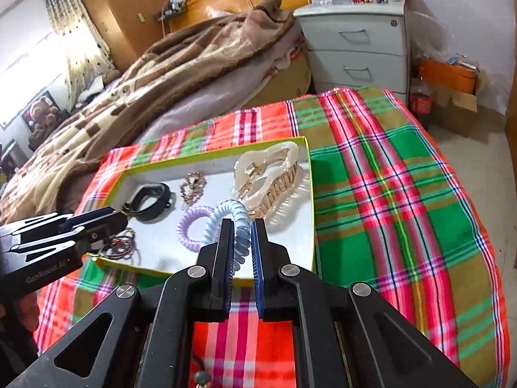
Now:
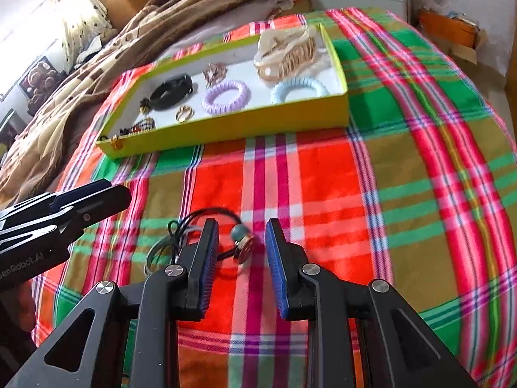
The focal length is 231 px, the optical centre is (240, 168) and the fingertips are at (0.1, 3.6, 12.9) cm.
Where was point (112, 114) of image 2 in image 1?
[98, 205]
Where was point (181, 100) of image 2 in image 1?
[159, 215]
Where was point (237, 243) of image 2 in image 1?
[199, 387]
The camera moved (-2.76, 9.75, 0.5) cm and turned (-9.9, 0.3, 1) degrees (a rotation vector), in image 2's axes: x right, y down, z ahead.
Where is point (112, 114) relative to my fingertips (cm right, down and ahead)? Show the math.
Same point in image 1: (98, 205)
Lens distortion: too large to triangulate
Depth by eye ≈ 27.7 cm
Right of the camera ≈ -17.5 cm
Down from the camera ≈ -7.5 cm
From the fingertips = (right, down, depth) − fingertips = (-17.5, -7.5, 27.7) − (0.1, 3.6, 12.9) = (-17.6, -11.1, 14.8) cm
Would closing now pinch that exact spot? no
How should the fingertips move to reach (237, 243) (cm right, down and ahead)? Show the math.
Same point in image 1: (199, 387)
Lens distortion: too large to triangulate
Depth by eye ≈ 13.9 cm
Right of the camera ≈ -0.2 cm
Down from the camera ≈ 4.7 cm
From the fingertips = (right, down, depth) − fingertips = (-0.2, 4.7, 13.9) − (0.1, 3.6, 12.9) = (-0.3, 1.1, 1.0) cm
Would closing now pinch that exact spot? maybe
